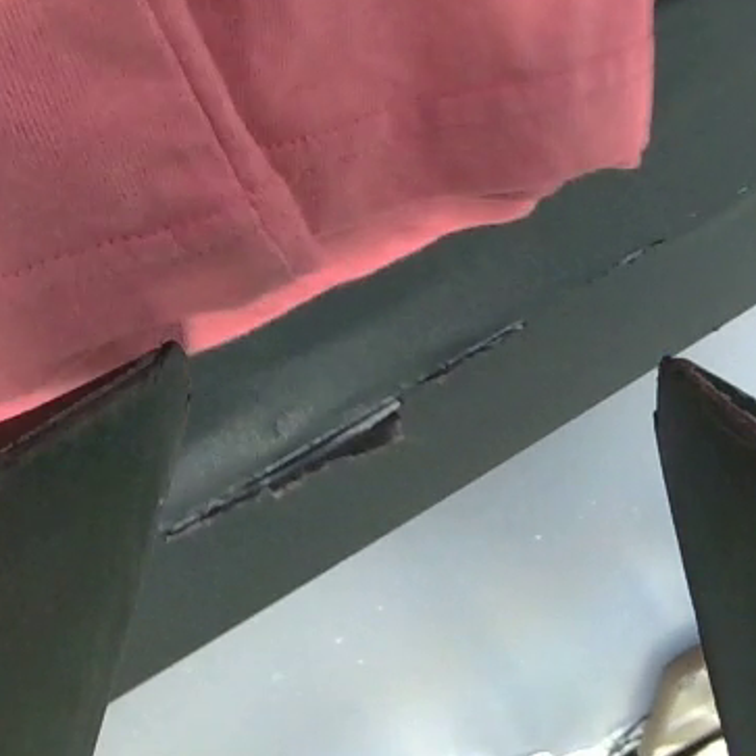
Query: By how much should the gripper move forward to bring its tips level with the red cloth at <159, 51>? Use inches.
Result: Approx. 0.9 inches
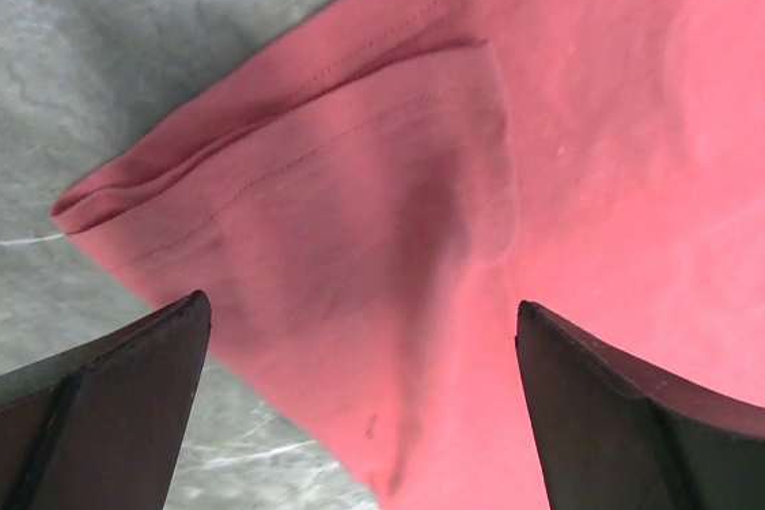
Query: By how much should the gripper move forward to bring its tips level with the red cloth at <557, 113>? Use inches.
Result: Approx. 2.6 inches
